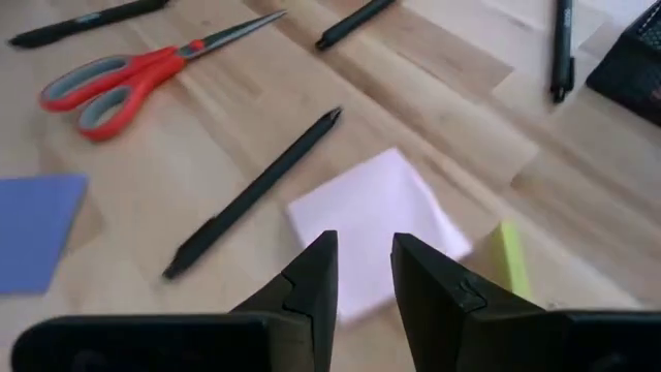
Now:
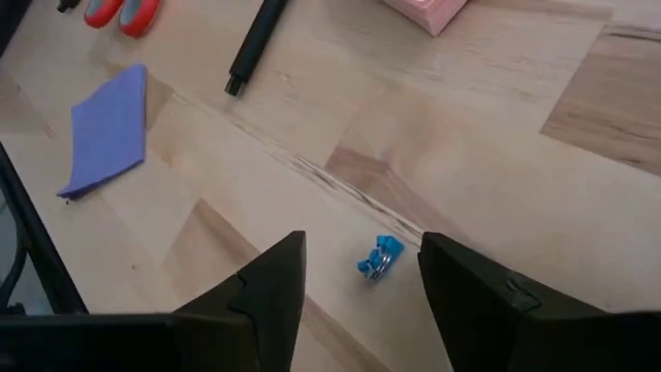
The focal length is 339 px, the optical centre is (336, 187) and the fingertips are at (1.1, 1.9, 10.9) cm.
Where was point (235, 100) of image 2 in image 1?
[168, 283]
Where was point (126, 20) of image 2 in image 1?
[87, 122]
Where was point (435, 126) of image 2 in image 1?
out of view
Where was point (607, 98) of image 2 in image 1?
out of view
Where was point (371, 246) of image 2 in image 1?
out of view
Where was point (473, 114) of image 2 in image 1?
out of view
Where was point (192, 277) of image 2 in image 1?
out of view
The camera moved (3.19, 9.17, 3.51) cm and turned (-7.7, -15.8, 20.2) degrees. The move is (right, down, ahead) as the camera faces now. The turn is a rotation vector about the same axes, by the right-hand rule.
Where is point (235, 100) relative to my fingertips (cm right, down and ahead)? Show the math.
Match in image 1: (168, 283)
Lens distortion: small
Corrected for the turn = (168, 283) rotated by (7.7, 15.8, -20.2) degrees = (305, 261)
Parallax in y = 261 - 100 = 161 px
Pixels from centre = 261 - 187 = 74 px
Depth = (focal length × move down - pixels from centre × move ahead) / parallax = (339 × 9.17 - 74 × 3.51) / 161 = (3108.63 - 259.74) / 161 = 2848.89 / 161 = 17.7 cm
Right of the camera = (x - centre x) × depth / focal length = (235 - 336) × 17.7 / 339 = -5.3 cm
Down from the camera = (y - centre y) × depth / focal length = (100 - 187) × 17.7 / 339 = -4.5 cm
From the fingertips = (right, down, depth) - fingertips = (-5.3, -4.5, 17.7) - (1.1, 1.9, 10.9) = (-6.4, -6.4, 6.8) cm
Would the fingertips close on that exact spot? no
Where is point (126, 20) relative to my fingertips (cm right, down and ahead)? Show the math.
Match in image 1: (87, 122)
Lens distortion: small
Corrected for the turn = (87, 122) rotated by (7.7, 15.8, -20.2) degrees = (192, 152)
Parallax in y = 152 - 20 = 132 px
Pixels from centre = 152 - 187 = -35 px
Depth = (focal length × move down - pixels from centre × move ahead) / parallax = (339 × 9.17 - (-35) × 3.51) / 132 = (3108.63 - (-122.85)) / 132 = 3231.48 / 132 = 24.5 cm
Right of the camera ≈ -15.4 cm
Down from the camera ≈ -12.3 cm
From the fingertips = (right, down, depth) - fingertips = (-15.4, -12.3, 24.5) - (1.1, 1.9, 10.9) = (-16.5, -14.2, 13.6) cm
Would the fingertips close on that exact spot? no
